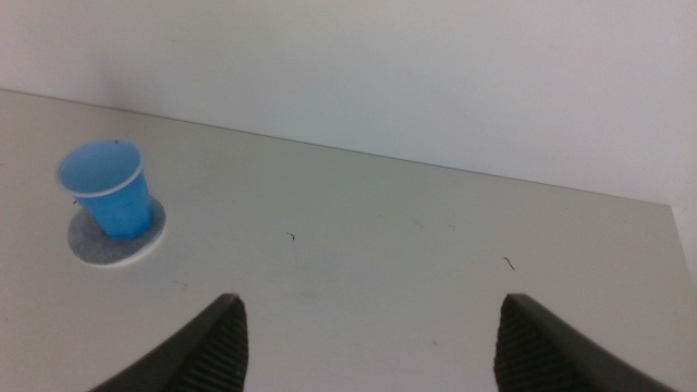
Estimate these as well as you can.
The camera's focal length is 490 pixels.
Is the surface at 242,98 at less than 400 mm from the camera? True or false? false
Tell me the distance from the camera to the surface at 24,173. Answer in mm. about 503 mm
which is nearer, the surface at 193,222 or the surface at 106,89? the surface at 193,222
